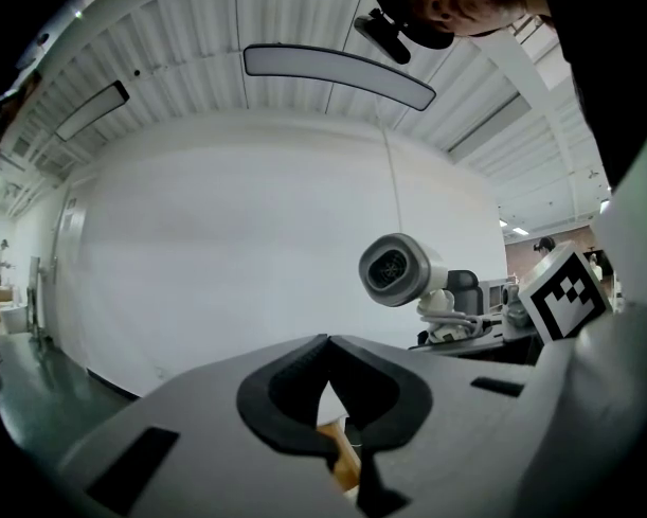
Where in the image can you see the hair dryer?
(393, 269)

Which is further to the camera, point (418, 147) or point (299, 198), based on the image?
point (418, 147)

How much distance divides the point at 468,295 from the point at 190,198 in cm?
260.6

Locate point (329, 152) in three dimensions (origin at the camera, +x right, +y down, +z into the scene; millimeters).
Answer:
(55, -1062, 1411)

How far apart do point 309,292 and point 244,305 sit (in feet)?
1.507

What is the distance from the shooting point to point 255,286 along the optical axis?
1046mm

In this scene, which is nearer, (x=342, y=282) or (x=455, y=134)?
(x=342, y=282)

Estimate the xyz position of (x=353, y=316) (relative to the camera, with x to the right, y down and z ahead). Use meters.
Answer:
(0.214, 0.418, 1.112)

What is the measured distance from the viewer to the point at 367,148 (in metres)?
1.519

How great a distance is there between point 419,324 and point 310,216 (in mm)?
1292

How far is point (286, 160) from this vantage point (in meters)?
1.303

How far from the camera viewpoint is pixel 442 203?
1549 mm

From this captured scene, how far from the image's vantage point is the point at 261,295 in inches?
40.92

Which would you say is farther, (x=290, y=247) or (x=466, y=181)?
(x=466, y=181)

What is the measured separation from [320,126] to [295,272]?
5.315 ft

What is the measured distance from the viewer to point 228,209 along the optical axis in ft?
3.677

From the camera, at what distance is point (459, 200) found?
165.3 centimetres

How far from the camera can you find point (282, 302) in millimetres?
1053
